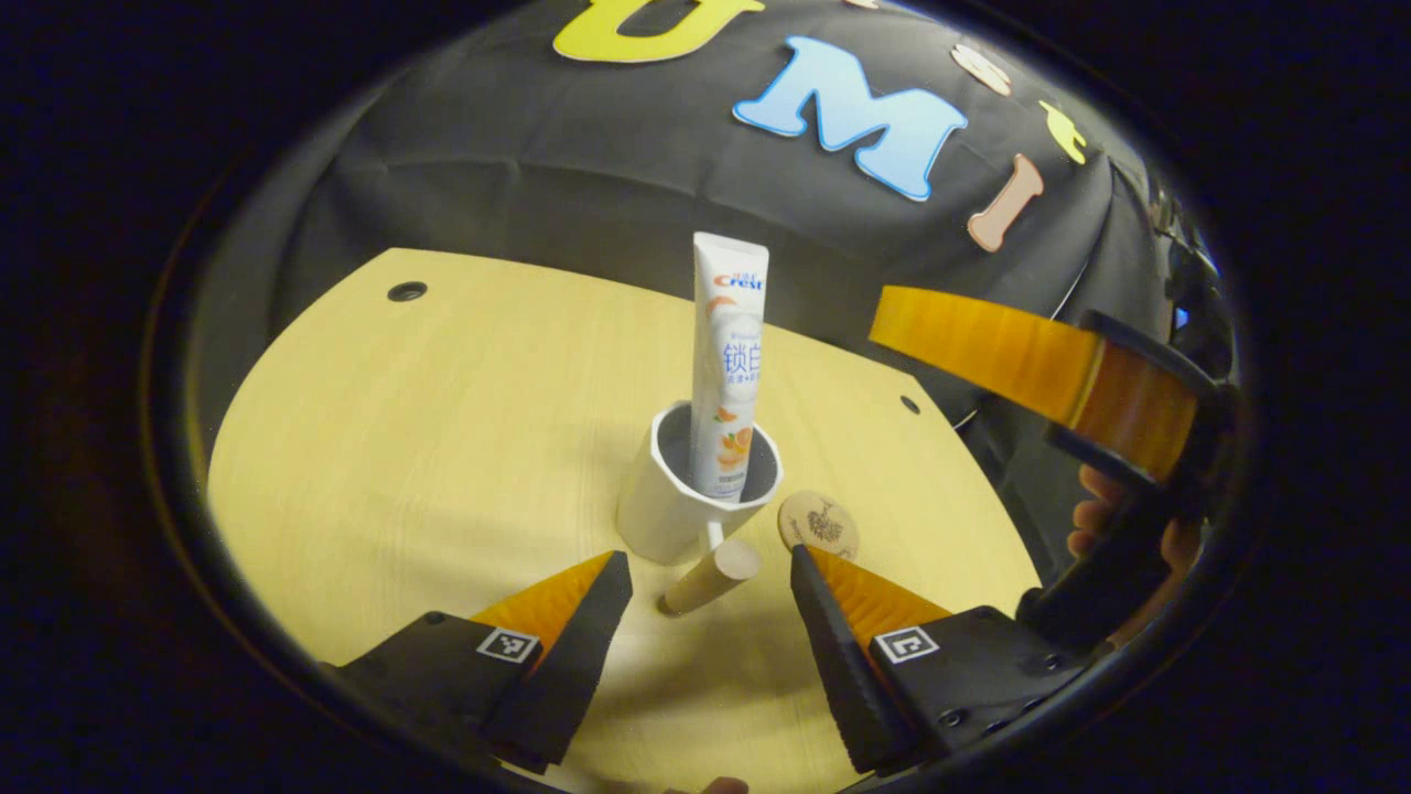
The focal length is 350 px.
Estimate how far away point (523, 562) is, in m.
0.198
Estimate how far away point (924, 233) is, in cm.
50.4
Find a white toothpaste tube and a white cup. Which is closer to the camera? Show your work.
White toothpaste tube: pixel (732, 263), depth ≈ 15.8 cm
White cup: pixel (674, 522), depth ≈ 19.4 cm
Depths: 15.8 < 19.4
Closer: white toothpaste tube
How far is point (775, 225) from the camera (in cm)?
51.3
